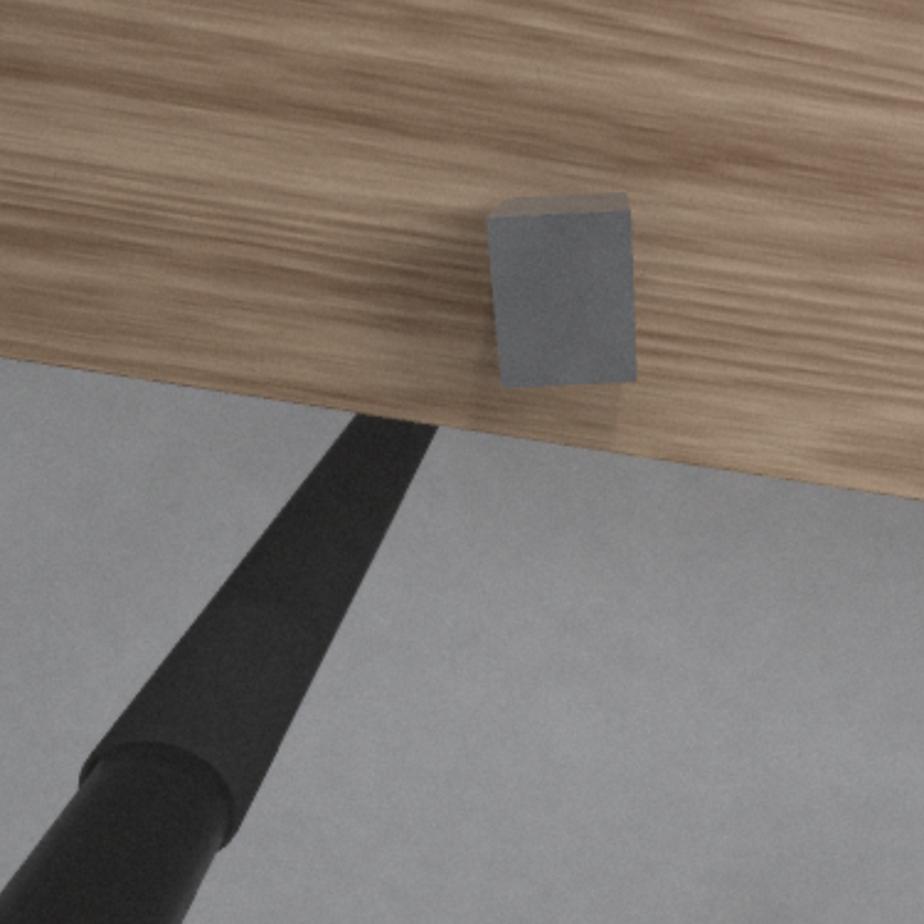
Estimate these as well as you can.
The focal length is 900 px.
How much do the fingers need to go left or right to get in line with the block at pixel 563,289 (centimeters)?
About 0.6 centimetres right, I think.
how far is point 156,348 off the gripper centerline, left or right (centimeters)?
Approximately 18.7 centimetres left.
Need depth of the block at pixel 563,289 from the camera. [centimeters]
The camera is 34.0 centimetres from the block at pixel 563,289.
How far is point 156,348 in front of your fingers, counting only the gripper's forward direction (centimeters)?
Around 34.0 centimetres forward.
